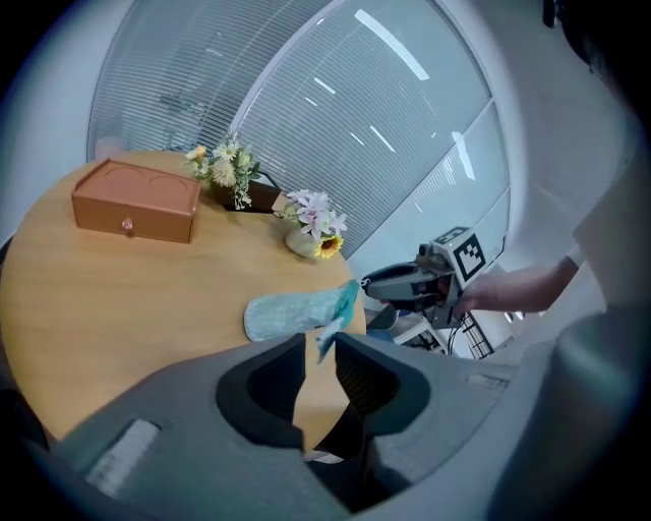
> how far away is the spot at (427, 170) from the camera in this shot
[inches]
34.9 inches.
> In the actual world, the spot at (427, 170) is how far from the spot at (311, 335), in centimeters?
125.1 centimeters.
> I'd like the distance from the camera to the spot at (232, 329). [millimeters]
216 millimeters.
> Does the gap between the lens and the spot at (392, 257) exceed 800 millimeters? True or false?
True.
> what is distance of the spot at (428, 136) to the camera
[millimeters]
727 millimeters.
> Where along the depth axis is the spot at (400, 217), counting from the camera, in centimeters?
112.7 centimeters.
